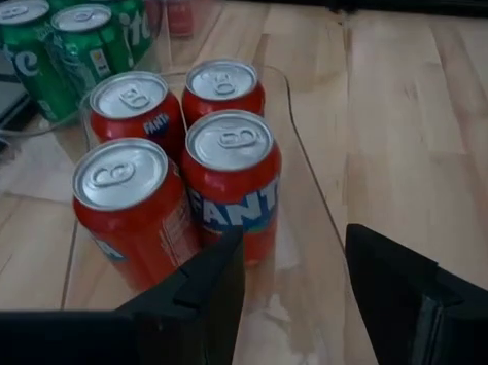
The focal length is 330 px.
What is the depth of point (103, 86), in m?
0.24
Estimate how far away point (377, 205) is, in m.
0.33
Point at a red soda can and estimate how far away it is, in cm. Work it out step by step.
Location: (223, 86)
Opposite edges: (183, 96), (261, 84)
Span in the image = sqrt((261 - 183)^2 + (96 - 84)^2) = 79 px
Actual span ≈ 5.7 cm
Distance = focal length * actual span / span in the image = 330 * 5.7 / 79 = 23.8 cm
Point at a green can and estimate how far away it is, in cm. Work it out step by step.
Location: (89, 37)
Opposite edges: (61, 58), (121, 28)
Span in the image = sqrt((121 - 61)^2 + (58 - 28)^2) = 67 px
Actual span ≈ 6.4 cm
Distance = focal length * actual span / span in the image = 330 * 6.4 / 67 = 31.5 cm
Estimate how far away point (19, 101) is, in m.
0.41
